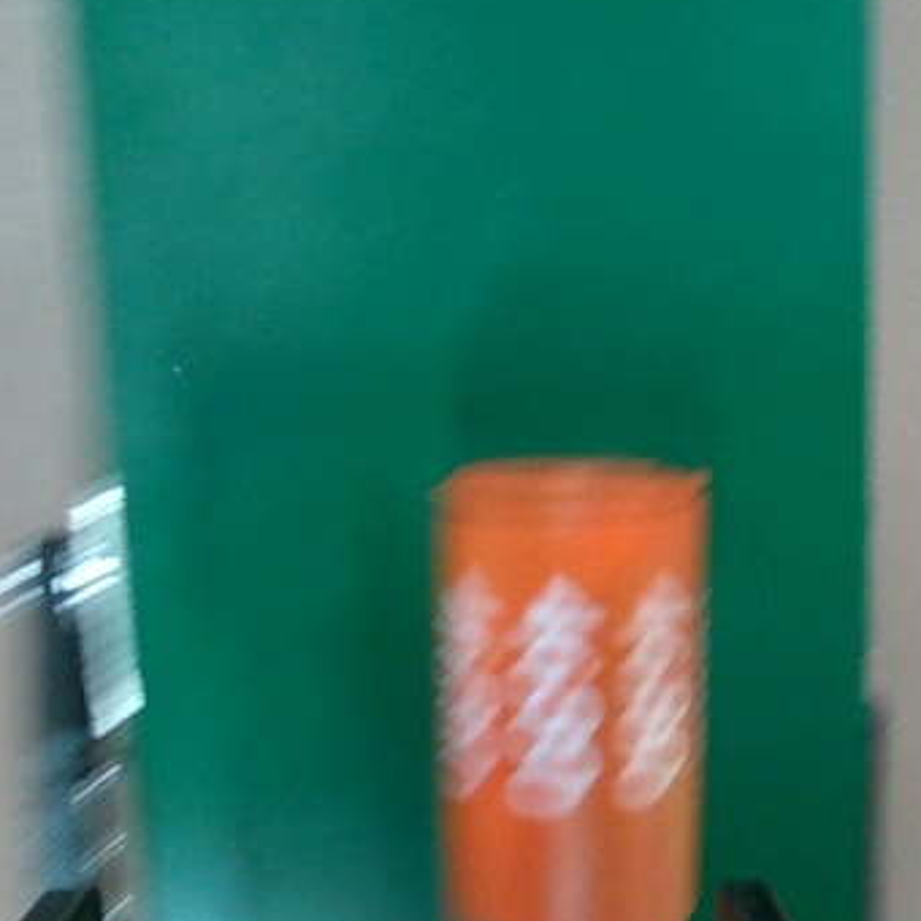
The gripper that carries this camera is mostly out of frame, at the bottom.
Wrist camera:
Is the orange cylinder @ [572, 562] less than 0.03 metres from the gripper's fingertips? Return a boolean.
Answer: False
